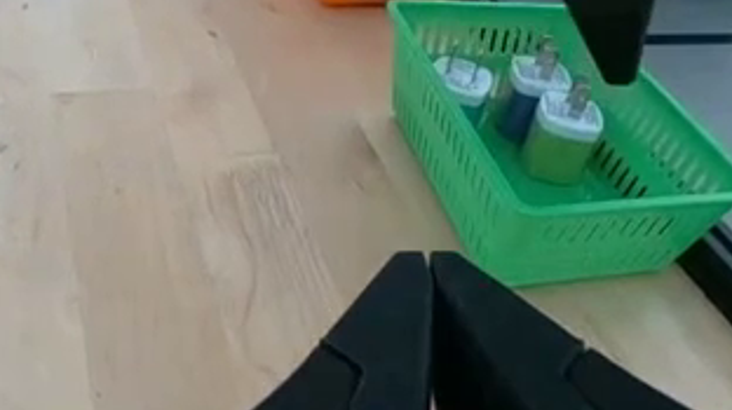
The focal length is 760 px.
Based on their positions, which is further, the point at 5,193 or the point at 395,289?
the point at 5,193

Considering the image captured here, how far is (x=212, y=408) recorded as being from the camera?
0.249 meters

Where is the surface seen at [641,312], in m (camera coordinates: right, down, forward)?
(0.114, 0.044, 0.320)

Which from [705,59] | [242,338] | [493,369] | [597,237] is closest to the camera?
[493,369]

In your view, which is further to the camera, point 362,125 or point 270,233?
point 362,125

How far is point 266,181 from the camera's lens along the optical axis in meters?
0.335

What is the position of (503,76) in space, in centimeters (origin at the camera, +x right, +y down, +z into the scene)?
(7.1, -6.7, 39.1)

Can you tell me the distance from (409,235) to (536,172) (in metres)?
0.081

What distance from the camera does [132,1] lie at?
1.404 ft

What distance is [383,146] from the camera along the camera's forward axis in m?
0.370

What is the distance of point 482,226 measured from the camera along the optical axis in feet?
0.997

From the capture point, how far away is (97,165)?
322mm

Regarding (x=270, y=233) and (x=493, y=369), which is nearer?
(x=493, y=369)

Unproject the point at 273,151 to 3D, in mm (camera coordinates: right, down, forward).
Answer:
(-43, -25, 352)

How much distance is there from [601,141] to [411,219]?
0.364 feet

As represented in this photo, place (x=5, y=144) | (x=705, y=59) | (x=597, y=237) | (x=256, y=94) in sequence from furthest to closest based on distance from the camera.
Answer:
1. (x=705, y=59)
2. (x=256, y=94)
3. (x=5, y=144)
4. (x=597, y=237)

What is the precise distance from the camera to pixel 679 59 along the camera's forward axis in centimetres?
240.5

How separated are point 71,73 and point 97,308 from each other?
0.488ft

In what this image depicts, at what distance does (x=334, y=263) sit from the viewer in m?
0.307

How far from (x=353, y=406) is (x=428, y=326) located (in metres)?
0.019

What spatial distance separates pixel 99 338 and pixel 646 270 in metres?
0.225

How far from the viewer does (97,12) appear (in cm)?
41.2

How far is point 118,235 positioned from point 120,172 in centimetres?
3.8
